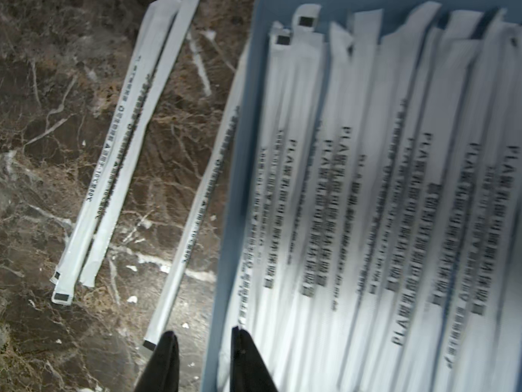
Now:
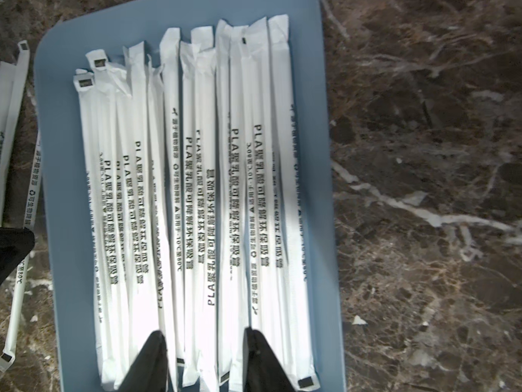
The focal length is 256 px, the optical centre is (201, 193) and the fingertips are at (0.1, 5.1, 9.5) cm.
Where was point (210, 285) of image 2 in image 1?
[402, 320]
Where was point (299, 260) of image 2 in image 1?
[521, 318]
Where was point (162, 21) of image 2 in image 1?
out of view
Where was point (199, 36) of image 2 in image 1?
[458, 21]
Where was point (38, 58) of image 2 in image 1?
out of view
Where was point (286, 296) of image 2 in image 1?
[493, 356]
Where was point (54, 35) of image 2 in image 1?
out of view
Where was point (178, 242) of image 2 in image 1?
[366, 260]
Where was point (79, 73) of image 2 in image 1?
[275, 27]
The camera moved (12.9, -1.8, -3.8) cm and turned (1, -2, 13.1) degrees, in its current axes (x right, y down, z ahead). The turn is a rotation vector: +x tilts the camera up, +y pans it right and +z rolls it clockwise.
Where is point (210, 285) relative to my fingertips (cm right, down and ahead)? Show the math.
In image 1: (402, 320)
Lens distortion: small
With the camera's turn undone = (402, 320) rotated by (-1, 2, -13.1) degrees = (444, 278)
Shift in x = 444 - 210 = 234 px
Pixels from centre = 444 - 201 = 243 px
Depth = (focal length × move right - pixels from centre × move ahead) / shift = (256 × 12.9 - 243 × (-3.8)) / 234 = (3302.4 - (-923.4)) / 234 = 4225.8 / 234 = 18.1 cm
Right of the camera ≈ 0.6 cm
Down from the camera ≈ 6.0 cm
From the fingertips = (right, down, depth) - fingertips = (0.6, 6.0, 18.1) - (0.1, 5.1, 9.5) = (0.5, 0.9, 8.6) cm
Between the fingers? no
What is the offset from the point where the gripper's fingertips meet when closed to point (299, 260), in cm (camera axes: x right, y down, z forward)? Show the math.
In image 1: (521, 318)
Lens distortion: small
With the camera's turn undone = (521, 318) rotated by (-1, 2, -13.1) degrees = (569, 248)
Shift in x = 569 - 299 = 270 px
Pixels from centre = 569 - 201 = 368 px
Depth = (focal length × move right - pixels from centre × move ahead) / shift = (256 × 12.9 - 368 × (-3.8)) / 270 = (3302.4 - (-1398.4)) / 270 = 4700.8 / 270 = 17.4 cm
Right of the camera ≈ 6.6 cm
Down from the camera ≈ 4.3 cm
From the fingertips = (right, down, depth) - fingertips = (6.6, 4.3, 17.4) - (0.1, 5.1, 9.5) = (6.5, -0.8, 7.9) cm
Between the fingers? no
